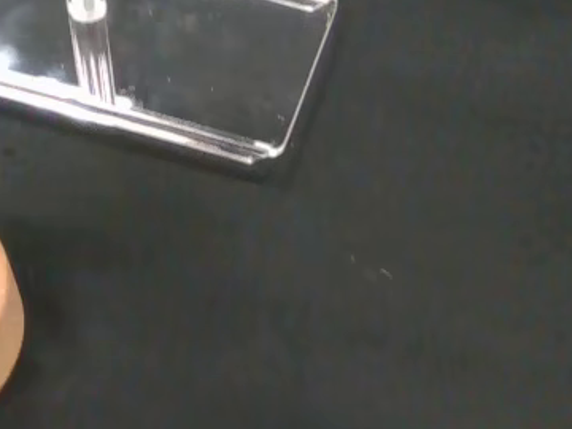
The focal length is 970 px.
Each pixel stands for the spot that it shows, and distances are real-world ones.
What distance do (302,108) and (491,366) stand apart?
13.2 centimetres

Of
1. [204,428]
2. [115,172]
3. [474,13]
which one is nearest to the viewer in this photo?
[204,428]

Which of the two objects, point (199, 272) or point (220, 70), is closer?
point (199, 272)

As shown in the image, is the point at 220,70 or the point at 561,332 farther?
the point at 220,70

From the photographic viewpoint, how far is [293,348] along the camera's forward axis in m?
0.340

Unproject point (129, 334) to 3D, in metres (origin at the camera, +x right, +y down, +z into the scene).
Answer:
(-0.054, 0.042, 0.342)

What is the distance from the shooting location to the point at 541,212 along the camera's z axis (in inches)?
14.82

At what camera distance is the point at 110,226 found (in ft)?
1.199

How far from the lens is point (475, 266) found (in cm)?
36.1

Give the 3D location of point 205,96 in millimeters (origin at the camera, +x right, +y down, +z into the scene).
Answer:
(-33, -49, 402)

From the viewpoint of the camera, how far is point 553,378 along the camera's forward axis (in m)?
0.337

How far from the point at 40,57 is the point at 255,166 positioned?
10.7 centimetres

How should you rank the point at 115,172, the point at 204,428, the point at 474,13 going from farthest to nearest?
the point at 474,13 → the point at 115,172 → the point at 204,428

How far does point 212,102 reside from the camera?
400 mm

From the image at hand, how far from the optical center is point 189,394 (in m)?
0.330

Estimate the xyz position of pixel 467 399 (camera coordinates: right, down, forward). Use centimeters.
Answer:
(6.1, 6.2, 33.1)

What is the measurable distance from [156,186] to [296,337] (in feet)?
0.274

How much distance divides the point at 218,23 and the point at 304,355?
6.43 inches

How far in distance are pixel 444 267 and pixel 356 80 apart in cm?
9.7

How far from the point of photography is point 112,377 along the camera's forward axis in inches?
13.11

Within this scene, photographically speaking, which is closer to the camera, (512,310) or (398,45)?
(512,310)

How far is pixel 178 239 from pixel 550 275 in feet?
0.455

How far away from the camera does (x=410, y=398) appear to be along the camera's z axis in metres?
0.331
